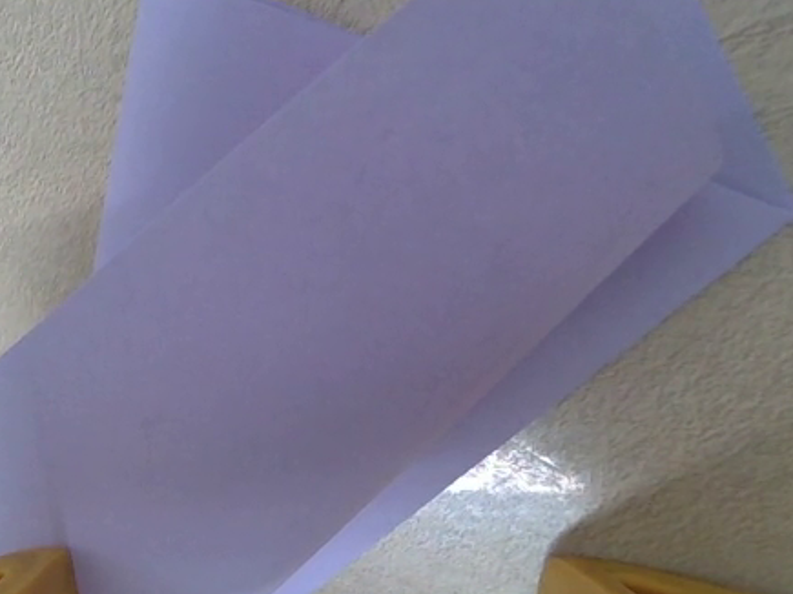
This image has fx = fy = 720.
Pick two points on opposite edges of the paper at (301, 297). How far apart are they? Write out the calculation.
Physical size ~ 6.4 cm
Endpoints: (128, 73), (447, 485)
Size in pixels = sqrt((447 - 128)**2 + (485 - 73)**2) = 521 px
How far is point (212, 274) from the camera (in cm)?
8.0
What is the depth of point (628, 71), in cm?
6.2
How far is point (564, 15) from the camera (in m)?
0.062
